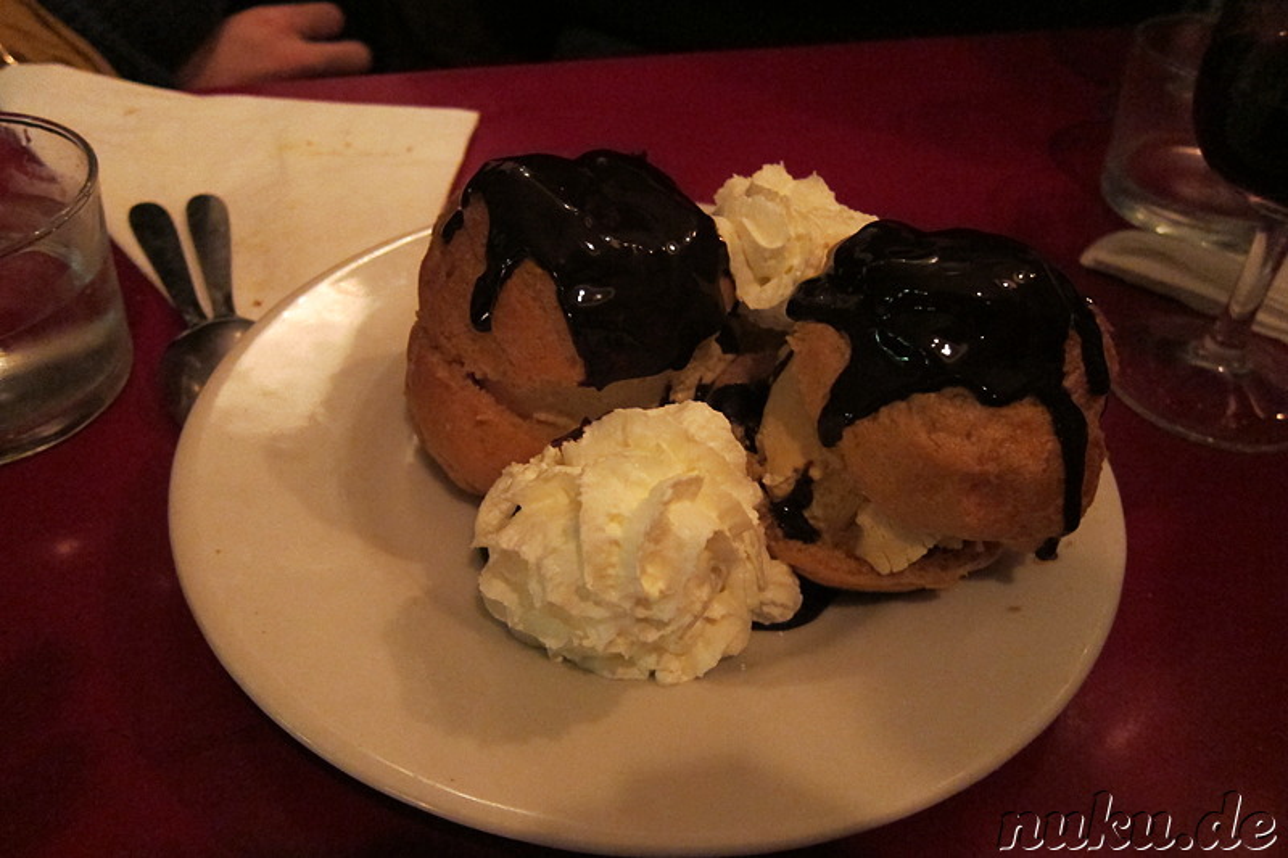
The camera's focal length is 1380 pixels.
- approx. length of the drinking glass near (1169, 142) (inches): 3
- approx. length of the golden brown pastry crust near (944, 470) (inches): 3
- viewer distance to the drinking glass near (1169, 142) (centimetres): 56
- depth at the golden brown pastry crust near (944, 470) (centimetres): 31
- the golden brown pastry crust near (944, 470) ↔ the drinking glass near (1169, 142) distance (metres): 0.31
